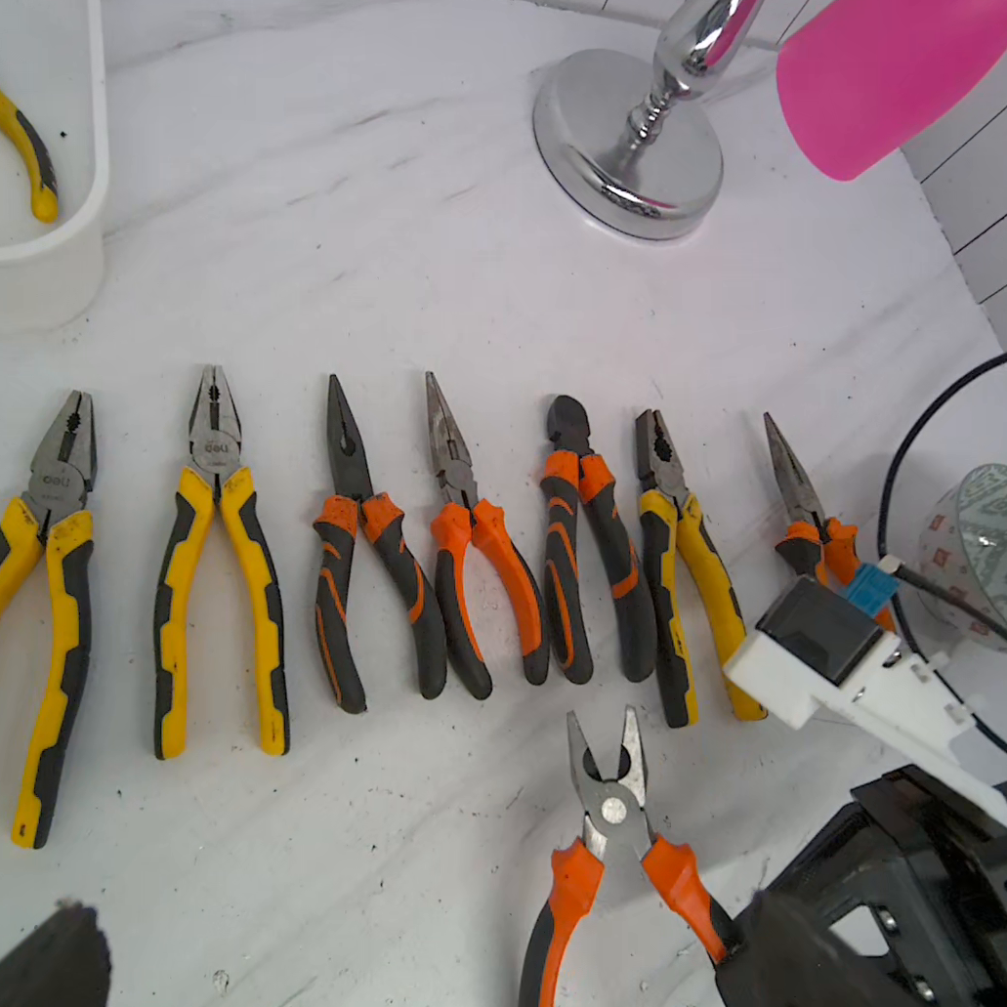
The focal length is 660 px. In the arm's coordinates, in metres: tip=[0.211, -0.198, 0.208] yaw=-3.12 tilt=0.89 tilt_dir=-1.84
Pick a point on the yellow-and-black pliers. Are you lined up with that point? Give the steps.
Yellow-and-black pliers: at (49, 519)
Going straight down, the gripper lands at: (251, 862)
Error right in the image: about -0.094 m
Error up in the image: about 0.124 m
Image right, in the arm's axes = (cos(yaw), sin(yaw)) = (cos(-3.12), sin(-3.12)) = (-1.000, -0.022)
Image up, in the arm's axes = (-sin(yaw), cos(yaw)) = (0.022, -1.000)
Move = error right * image right + error up * image up = -0.094 * (-1.000, -0.022) + 0.124 * (0.022, -1.000) = (0.097, -0.122) m
Target = tip + move = (0.211, -0.198) + (0.097, -0.122) = (0.308, -0.320) m
Distance to move = sqrt(0.097^2 + (-0.122)^2) = 0.156 m
Lined up (within 0.02 m)? 0.156 >= 0.02, so no
